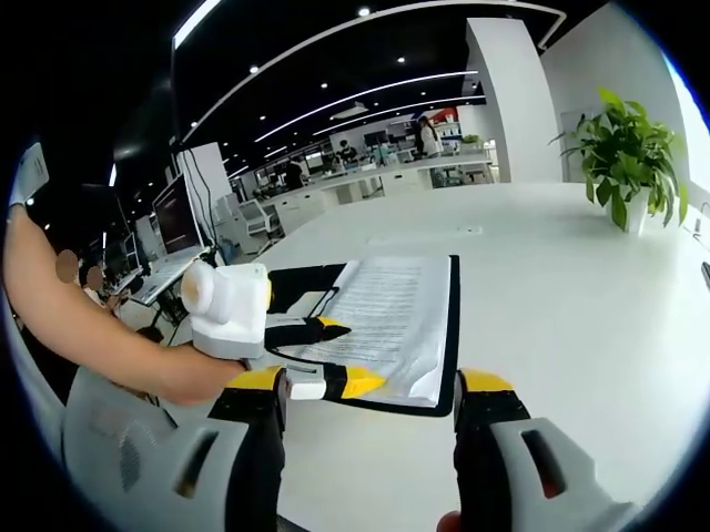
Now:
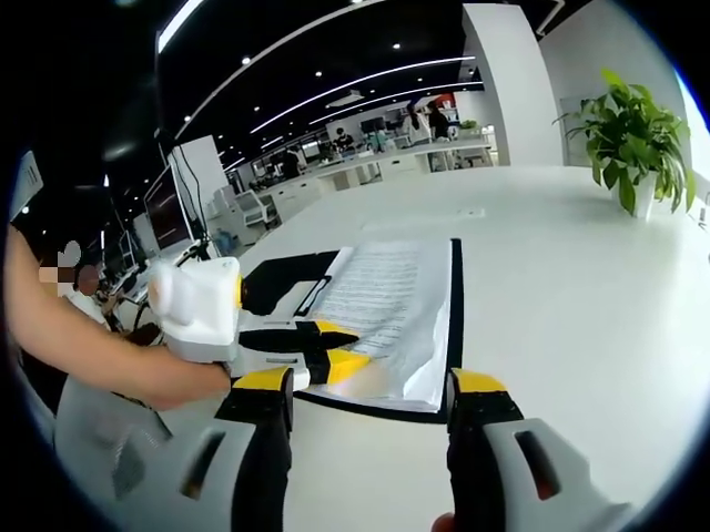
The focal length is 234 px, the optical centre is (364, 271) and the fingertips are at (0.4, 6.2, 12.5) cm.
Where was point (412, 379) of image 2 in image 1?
[417, 382]
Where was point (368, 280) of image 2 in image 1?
[373, 292]
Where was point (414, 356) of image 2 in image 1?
[417, 361]
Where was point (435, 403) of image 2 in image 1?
[434, 399]
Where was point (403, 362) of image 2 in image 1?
[408, 367]
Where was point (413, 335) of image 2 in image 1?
[416, 342]
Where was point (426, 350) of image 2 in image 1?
[428, 356]
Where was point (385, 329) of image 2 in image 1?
[390, 336]
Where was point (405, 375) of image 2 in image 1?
[410, 379]
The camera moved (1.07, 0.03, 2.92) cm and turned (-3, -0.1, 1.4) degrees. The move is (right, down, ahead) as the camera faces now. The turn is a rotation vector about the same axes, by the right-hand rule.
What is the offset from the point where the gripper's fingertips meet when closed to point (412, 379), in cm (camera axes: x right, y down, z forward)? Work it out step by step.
Match in image 1: (417, 382)
Lens distortion: too large to triangulate
Depth ≈ 18.5 cm
Right of the camera ≈ 4.2 cm
Down from the camera ≈ 9.4 cm
Offset = (right, down, depth) − fingertips = (4.2, 9.4, 18.5) − (0.4, 6.2, 12.5) = (3.8, 3.2, 6.0) cm
Is that point where the fingertips would close? no
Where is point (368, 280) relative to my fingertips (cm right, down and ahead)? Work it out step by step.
Match in image 1: (373, 292)
Lens distortion: small
Without the rotation = (373, 292) rotated by (3, 0.1, -1.4) degrees = (374, 279)
Shift in x = 374 − 368 = 6 px, too small to triangulate
Depth ≈ 34.5 cm
Right of the camera = (x − centre x) × depth ÷ focal length = (368 − 364) × 34.5 ÷ 234 = 0.6 cm
Down from the camera = (y − centre y) × depth ÷ focal length = (280 − 271) × 34.5 ÷ 234 = 1.3 cm
Offset = (right, down, depth) − fingertips = (0.6, 1.3, 34.5) − (0.4, 6.2, 12.5) = (0.2, -4.9, 22.0) cm
Is that point where the fingertips would close? no
